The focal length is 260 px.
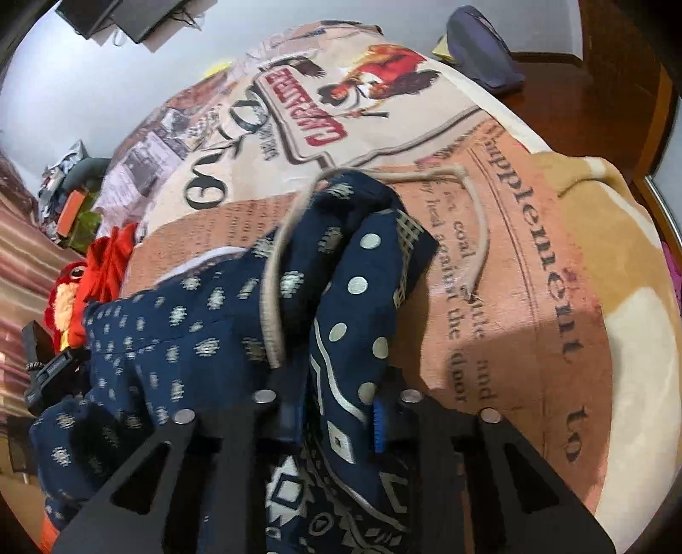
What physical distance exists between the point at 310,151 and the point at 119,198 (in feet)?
1.62

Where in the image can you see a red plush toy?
(64,294)

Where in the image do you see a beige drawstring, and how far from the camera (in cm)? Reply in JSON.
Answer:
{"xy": [484, 239], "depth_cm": 11.1}

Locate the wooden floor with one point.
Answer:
[554,85]

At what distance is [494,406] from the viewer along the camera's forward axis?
8.3 centimetres

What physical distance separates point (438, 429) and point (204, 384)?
9.7 cm

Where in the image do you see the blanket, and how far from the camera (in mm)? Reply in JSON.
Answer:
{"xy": [533, 277], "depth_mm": 90}

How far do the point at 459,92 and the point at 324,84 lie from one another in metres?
0.19

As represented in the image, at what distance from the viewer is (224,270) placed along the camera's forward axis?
0.429 feet

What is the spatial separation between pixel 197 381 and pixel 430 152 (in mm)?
197

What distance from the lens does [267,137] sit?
222mm

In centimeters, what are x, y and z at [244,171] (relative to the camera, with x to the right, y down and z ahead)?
(-7.9, -10.0, 21.0)

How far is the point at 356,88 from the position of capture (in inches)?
10.31

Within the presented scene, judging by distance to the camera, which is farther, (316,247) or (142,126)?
(142,126)

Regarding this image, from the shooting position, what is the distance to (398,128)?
194mm

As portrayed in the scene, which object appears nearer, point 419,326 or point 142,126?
point 419,326

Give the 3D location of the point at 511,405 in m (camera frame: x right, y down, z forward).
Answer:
(0.071, 0.049, 0.079)

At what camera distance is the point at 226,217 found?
19.3 centimetres

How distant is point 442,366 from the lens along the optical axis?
0.337 ft

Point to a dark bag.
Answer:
[482, 51]

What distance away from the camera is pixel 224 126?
0.32 metres

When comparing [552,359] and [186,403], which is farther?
[186,403]
